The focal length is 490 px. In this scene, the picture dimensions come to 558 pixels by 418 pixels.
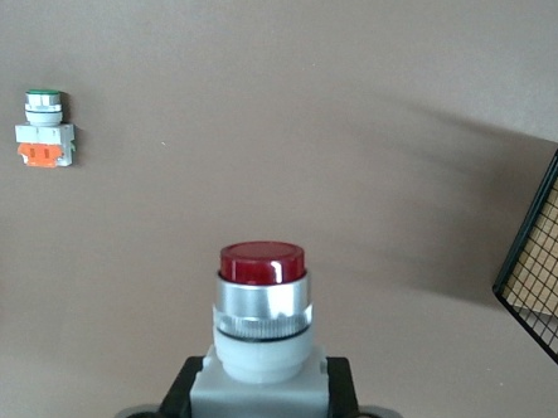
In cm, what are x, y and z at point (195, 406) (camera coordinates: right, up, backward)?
(-2.2, -5.2, -12.9)

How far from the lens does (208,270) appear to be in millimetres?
478

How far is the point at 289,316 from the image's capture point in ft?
0.421

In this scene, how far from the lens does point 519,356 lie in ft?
1.648

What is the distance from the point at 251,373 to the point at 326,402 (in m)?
0.021

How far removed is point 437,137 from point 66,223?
1.158 ft

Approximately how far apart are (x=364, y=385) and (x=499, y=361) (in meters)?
0.145

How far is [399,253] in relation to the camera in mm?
470

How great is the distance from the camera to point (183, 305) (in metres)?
0.490

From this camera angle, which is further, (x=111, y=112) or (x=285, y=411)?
(x=111, y=112)

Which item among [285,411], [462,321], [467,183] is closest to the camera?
[285,411]

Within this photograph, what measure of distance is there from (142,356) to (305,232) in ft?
0.711

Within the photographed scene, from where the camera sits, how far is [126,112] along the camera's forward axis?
0.433m

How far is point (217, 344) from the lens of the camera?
0.135 meters

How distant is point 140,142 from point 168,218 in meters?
0.074

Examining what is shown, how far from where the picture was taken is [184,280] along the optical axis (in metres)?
0.481

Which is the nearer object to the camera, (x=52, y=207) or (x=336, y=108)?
(x=336, y=108)

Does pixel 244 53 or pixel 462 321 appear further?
pixel 462 321

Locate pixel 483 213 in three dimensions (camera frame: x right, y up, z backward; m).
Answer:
(0.194, -0.004, -0.456)

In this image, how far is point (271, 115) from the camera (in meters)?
0.432

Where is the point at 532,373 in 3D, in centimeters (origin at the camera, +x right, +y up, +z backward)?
(27.2, -17.6, -50.8)

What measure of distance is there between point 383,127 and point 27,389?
1.501ft

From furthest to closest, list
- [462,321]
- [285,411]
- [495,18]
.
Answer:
[462,321] → [495,18] → [285,411]
